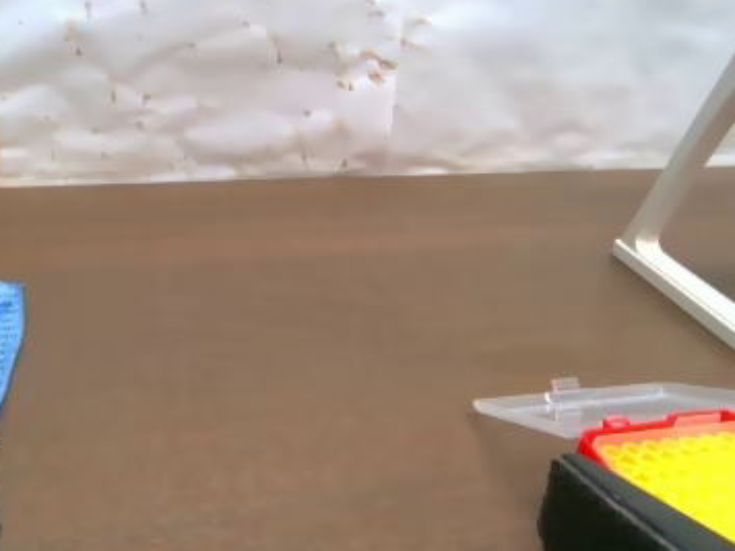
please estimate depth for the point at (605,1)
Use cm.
66.0 cm

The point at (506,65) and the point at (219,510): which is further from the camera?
the point at (506,65)

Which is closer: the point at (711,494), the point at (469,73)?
the point at (711,494)

